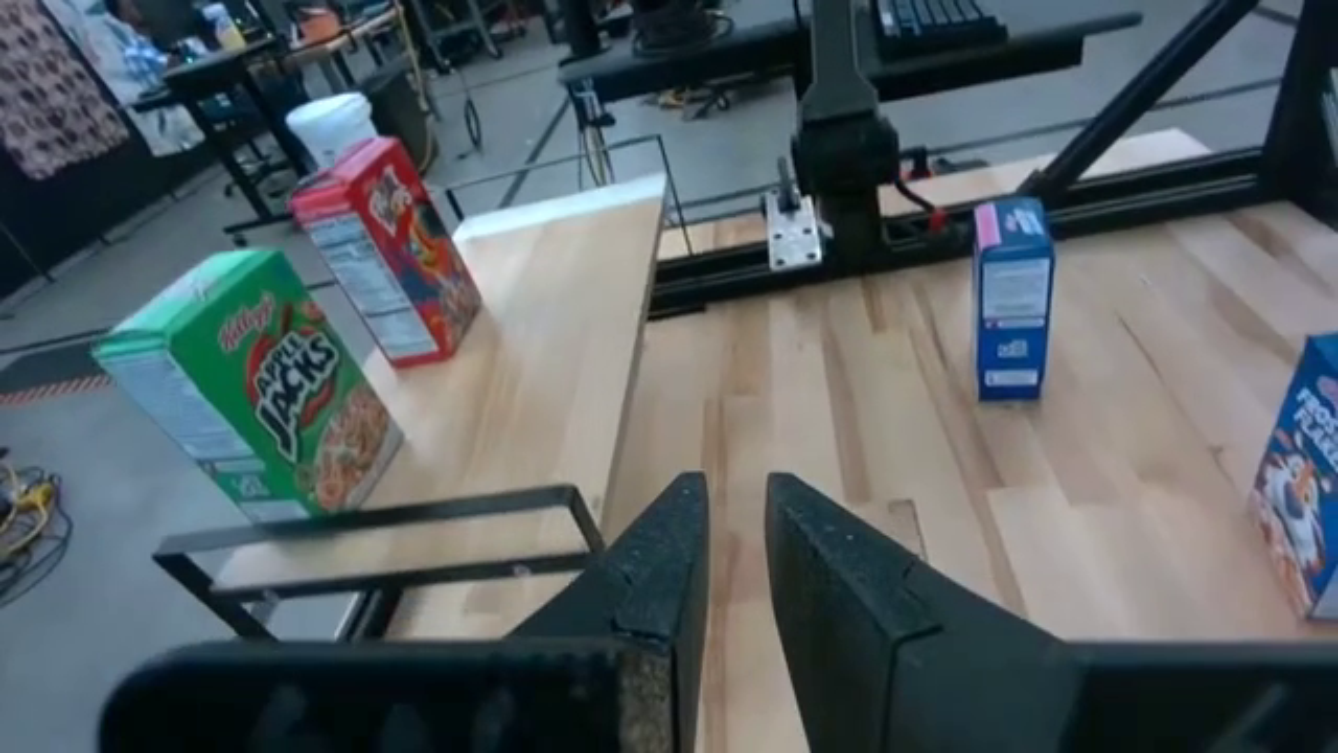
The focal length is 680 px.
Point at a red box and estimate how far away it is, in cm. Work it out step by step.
Pixel: (368, 218)
Edges: (337, 163), (456, 347)
Size in the image = √((456 − 337)² + (347 − 163)²) = 219 px
Physical size ≈ 12.6 cm
Depth = focal length × physical size / size in the image = 680 × 12.6 / 219 = 39.1 cm
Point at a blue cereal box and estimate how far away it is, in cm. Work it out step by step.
Pixel: (1293, 503)
Edges: (1294, 377), (1294, 603)
Size in the image = 603 − 377 = 226 px
Physical size ≈ 11.2 cm
Depth = focal length × physical size / size in the image = 680 × 11.2 / 226 = 33.7 cm
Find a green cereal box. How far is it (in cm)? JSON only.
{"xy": [224, 356], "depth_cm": 27.5}
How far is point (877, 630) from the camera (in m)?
0.062
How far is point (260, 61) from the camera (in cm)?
352.5
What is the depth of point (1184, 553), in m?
0.364
